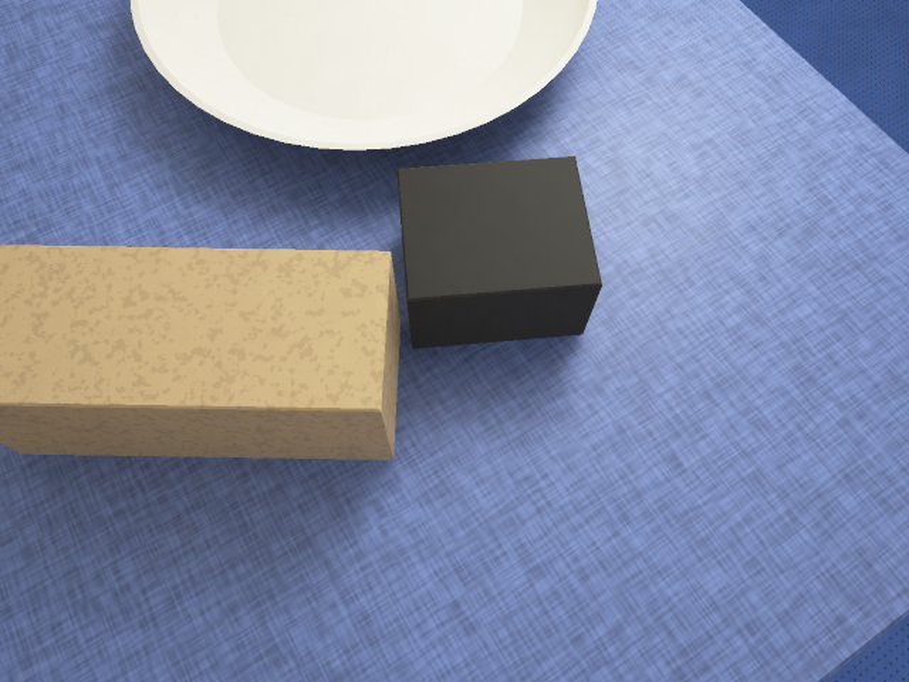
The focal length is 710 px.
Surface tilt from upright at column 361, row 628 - 90 deg
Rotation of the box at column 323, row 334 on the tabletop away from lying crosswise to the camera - 1 deg
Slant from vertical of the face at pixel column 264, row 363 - 90 deg
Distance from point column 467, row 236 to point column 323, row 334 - 0.07 m
